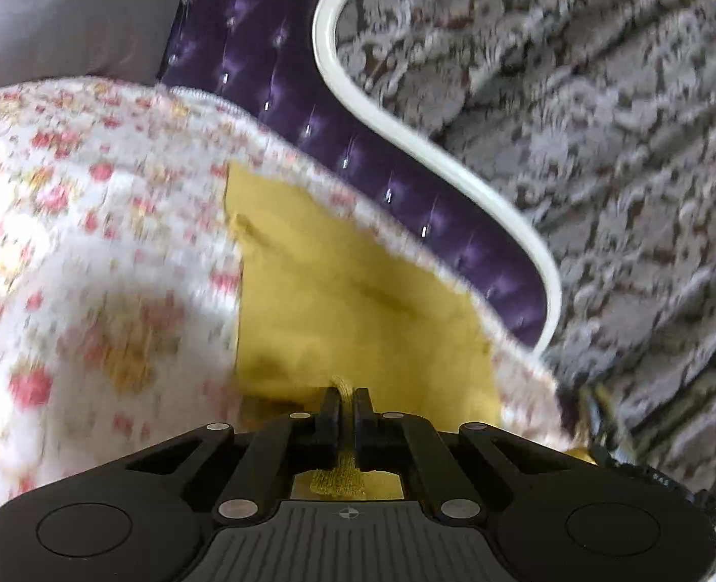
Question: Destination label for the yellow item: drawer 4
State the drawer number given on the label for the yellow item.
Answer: Drawer 4

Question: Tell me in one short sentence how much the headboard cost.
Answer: I can't tell the headboard's price from the photo.

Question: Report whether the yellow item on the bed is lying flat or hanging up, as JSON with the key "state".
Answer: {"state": "lying flat"}

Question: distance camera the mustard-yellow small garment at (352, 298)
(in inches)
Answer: About 15.2 inches.

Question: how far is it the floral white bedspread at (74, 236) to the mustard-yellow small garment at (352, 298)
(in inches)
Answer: About 10.5 inches.

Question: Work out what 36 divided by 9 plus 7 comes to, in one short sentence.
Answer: 36 divided by 9, plus 7, comes to 11.

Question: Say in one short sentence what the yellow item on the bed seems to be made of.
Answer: It seems to be made of soft fabric.

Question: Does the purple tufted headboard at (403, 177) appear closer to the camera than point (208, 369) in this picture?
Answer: No.

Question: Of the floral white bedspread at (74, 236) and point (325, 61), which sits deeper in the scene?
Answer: Point (325, 61).

